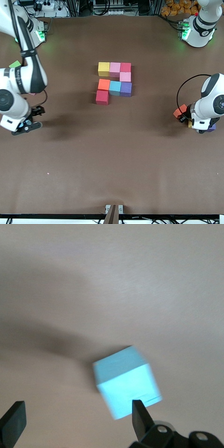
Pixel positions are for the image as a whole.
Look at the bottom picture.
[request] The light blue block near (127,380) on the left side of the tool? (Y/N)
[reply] N
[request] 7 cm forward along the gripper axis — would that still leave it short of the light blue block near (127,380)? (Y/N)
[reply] N
